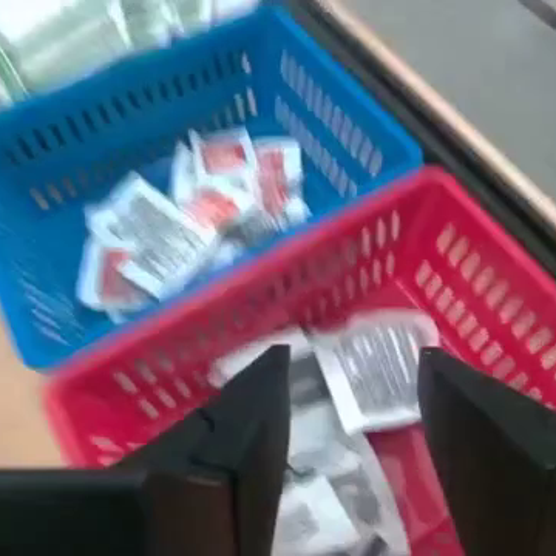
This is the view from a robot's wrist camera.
Compared with the left side of the image, does the right side show more or less of the blue bin @ [34, 162]? Return JSON.
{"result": "less"}
To make the centring error on the packet @ [366, 352] worse, should the camera be rotated right or left? Return JSON.
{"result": "left"}
